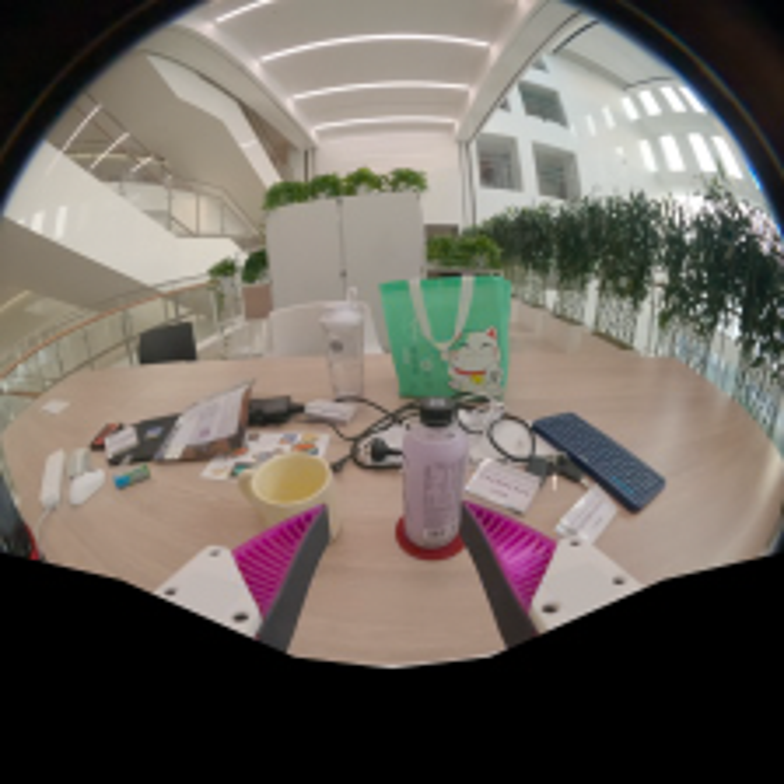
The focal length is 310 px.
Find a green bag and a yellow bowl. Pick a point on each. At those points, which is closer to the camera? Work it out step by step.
Green bag: pixel (446, 337), depth ~ 59.6 cm
Yellow bowl: pixel (292, 477), depth ~ 35.5 cm
Compare the depths: 35.5 < 59.6
Closer: yellow bowl
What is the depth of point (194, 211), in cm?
375.1
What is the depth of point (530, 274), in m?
3.855
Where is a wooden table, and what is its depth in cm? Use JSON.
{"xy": [386, 603], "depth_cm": 24.9}
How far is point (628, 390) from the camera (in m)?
0.668
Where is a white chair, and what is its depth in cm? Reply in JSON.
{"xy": [313, 334], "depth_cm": 107.3}
